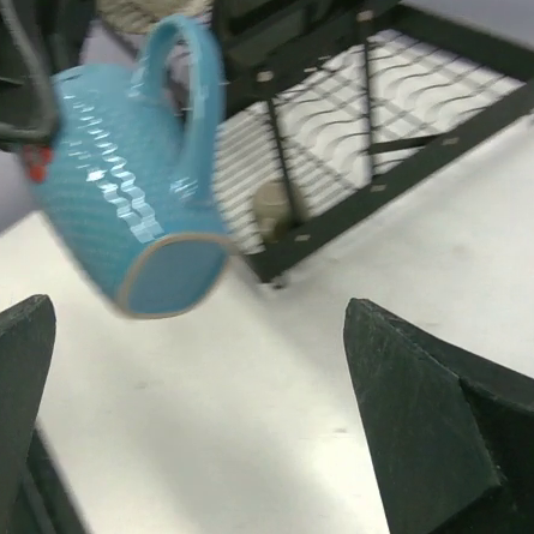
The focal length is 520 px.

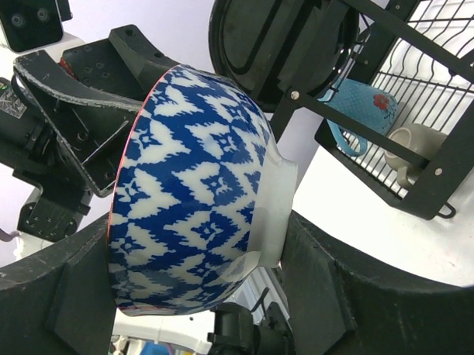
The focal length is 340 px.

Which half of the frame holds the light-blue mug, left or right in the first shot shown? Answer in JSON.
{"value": "left"}
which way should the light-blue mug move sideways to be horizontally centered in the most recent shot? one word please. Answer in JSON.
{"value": "left"}
